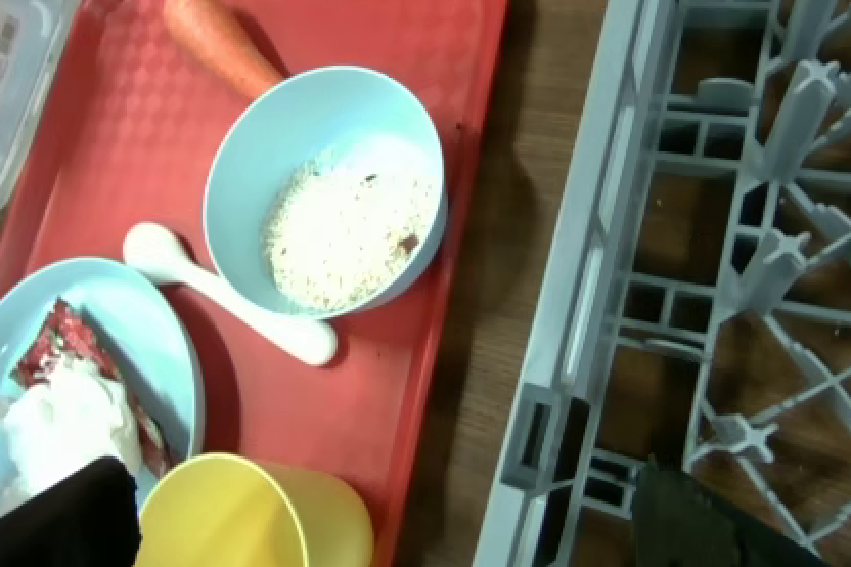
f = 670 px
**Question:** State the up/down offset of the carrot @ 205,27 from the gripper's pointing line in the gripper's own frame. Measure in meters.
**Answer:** Go 0.030 metres up.

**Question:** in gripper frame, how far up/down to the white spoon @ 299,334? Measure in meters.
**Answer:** It's 0.099 metres down in the gripper's frame.

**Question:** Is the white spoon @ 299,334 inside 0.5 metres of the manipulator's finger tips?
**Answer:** Yep.

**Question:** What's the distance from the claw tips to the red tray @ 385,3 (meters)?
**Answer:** I estimate 0.320 metres.

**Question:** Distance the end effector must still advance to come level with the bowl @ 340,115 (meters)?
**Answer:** About 0.256 metres along the axis.

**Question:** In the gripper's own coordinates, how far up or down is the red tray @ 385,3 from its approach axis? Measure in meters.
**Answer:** It's 0.042 metres up in the gripper's frame.

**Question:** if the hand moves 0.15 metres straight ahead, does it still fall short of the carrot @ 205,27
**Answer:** Yep.

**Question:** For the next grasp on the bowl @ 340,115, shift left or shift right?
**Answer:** Left.

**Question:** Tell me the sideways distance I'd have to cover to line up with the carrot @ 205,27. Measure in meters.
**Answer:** Best guess: 0.101 metres to the left.

